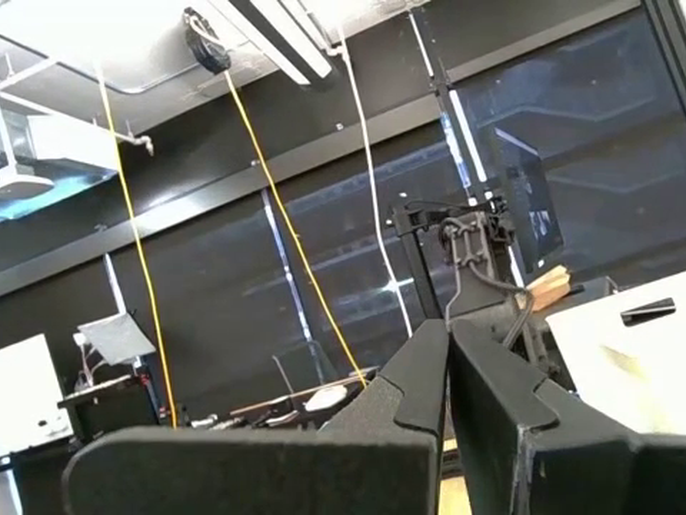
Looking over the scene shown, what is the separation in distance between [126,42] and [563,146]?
271.2cm

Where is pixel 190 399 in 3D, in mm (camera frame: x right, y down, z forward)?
(-1048, 993, 3338)

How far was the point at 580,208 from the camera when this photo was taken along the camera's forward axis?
9.036ft

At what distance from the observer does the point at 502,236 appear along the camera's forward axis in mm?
591

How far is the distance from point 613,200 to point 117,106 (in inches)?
130.42

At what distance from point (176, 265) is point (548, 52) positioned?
2907mm

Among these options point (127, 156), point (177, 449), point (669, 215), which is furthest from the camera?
point (127, 156)

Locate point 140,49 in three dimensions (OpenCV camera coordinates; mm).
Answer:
(-1204, -1251, 2922)

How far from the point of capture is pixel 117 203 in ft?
11.624

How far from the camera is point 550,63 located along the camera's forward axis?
2.831m

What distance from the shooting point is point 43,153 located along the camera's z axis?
2989 mm

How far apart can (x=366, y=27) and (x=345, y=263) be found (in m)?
1.616

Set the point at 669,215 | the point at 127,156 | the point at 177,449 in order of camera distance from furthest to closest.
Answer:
the point at 127,156, the point at 669,215, the point at 177,449

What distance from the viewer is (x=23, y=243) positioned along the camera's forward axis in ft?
12.116

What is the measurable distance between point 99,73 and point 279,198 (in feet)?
4.276

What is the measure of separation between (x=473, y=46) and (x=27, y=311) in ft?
12.065

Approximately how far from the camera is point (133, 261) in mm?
3491

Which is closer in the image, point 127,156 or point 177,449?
point 177,449

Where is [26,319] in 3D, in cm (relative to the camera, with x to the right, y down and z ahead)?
(-229.8, 45.6, 362.2)

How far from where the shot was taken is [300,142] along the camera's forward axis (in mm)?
3256

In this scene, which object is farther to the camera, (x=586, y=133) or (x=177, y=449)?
(x=586, y=133)

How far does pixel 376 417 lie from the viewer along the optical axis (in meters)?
0.061
